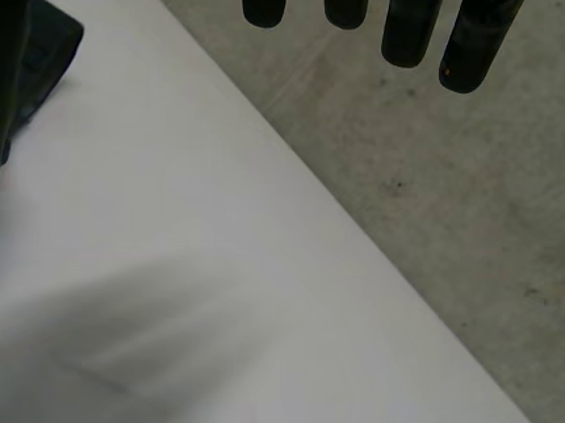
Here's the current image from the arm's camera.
Depth of the garment at <46, 49> from the viewer?
A) 34.4 centimetres B) 22.7 centimetres
A)
depth check: the spot at <304, 348> beyond the spot at <543, 163>?
A) Yes B) No
B)
How far away from the viewer does the spot at <540, 41> sit?
A) 6.6 centimetres B) 13.9 centimetres C) 60.6 centimetres D) 29.0 centimetres
C)
Which of the spot at <310, 247> and the spot at <540, 275> is at the greater distance from the camera?
A) the spot at <540, 275> B) the spot at <310, 247>
A)
What depth would a depth sensor at the camera report for the spot at <214, 89>?
A) 24.7 centimetres B) 67.7 centimetres C) 112.0 centimetres D) 40.9 centimetres
B)
